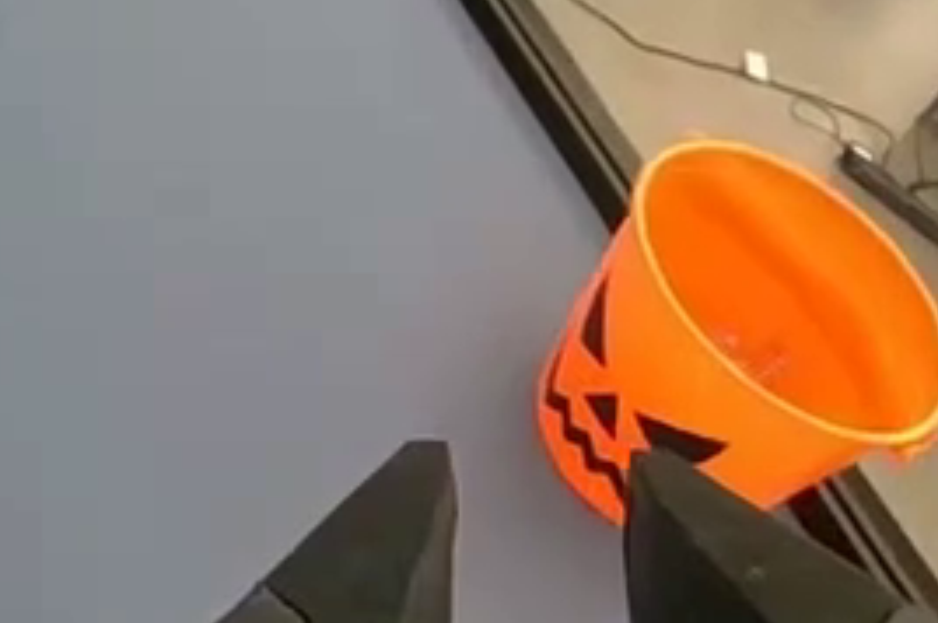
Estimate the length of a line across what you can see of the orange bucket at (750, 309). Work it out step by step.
Actual size: about 13.7 cm
Edges: (588, 284), (915, 452)
Apparent size = sqrt((915 - 588)^2 + (452 - 284)^2) = 368 px
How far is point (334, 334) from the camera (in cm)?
48.5
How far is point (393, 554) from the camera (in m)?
0.079
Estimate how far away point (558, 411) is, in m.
0.485
